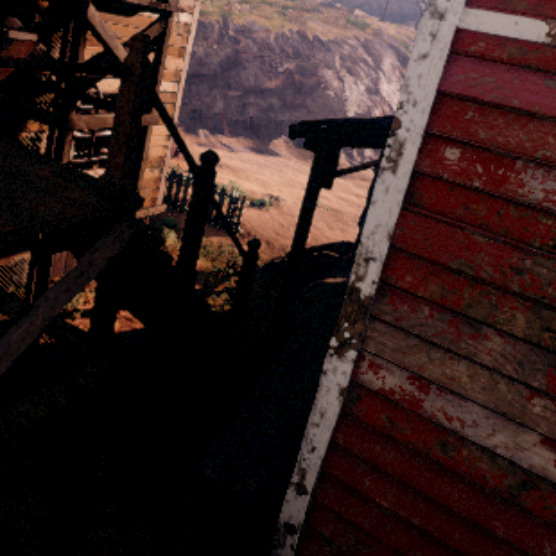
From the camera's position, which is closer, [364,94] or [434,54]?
[434,54]

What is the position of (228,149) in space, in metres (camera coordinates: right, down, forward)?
(-2.03, -5.27, 22.60)

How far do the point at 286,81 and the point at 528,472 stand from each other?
24.9 m

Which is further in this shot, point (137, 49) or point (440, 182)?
point (137, 49)

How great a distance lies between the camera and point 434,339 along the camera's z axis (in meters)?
3.31

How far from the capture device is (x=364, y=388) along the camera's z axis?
3595 mm

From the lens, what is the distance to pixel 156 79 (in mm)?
6784

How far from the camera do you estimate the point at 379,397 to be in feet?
11.7

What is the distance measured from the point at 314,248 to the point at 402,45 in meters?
23.8

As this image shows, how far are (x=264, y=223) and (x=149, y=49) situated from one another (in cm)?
1148

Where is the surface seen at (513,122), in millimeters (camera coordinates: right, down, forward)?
(1146, -778, 2833)

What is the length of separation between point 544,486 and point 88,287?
7978mm

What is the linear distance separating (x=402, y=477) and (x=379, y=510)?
0.95ft

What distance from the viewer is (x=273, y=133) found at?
25.2 m

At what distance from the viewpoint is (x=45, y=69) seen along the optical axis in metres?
3.02

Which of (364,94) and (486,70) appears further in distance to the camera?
(364,94)

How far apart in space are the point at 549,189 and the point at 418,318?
0.95 meters

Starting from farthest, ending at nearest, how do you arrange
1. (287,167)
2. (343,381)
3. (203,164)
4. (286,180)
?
(287,167)
(286,180)
(203,164)
(343,381)

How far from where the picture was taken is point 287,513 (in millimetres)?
4044

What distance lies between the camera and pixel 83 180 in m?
4.24

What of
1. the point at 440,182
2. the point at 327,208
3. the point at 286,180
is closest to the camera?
the point at 440,182

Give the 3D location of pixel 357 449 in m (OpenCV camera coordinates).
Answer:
(0.45, 0.96, 3.71)

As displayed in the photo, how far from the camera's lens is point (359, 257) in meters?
3.34
